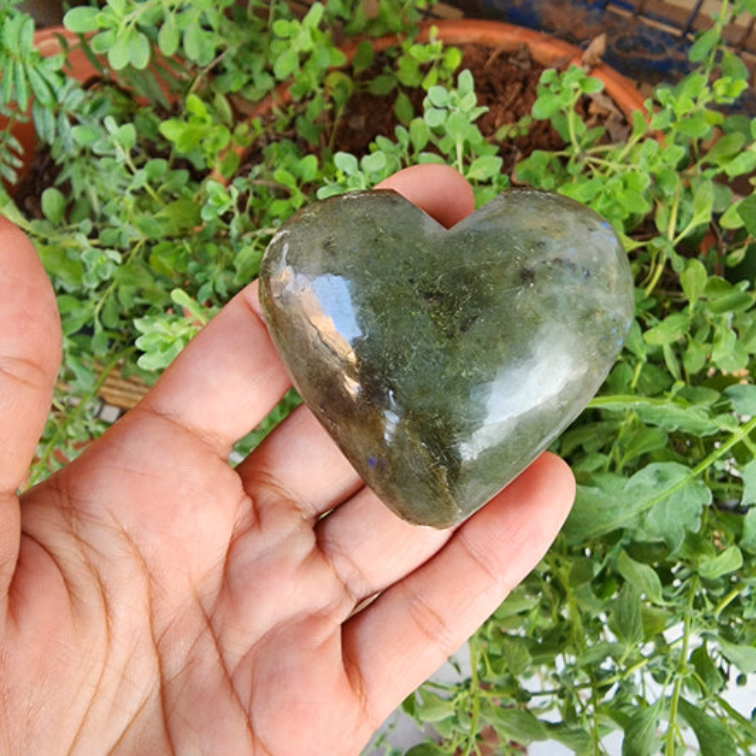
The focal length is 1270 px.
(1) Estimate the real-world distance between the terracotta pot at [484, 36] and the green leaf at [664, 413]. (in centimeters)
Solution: 25.8 centimetres
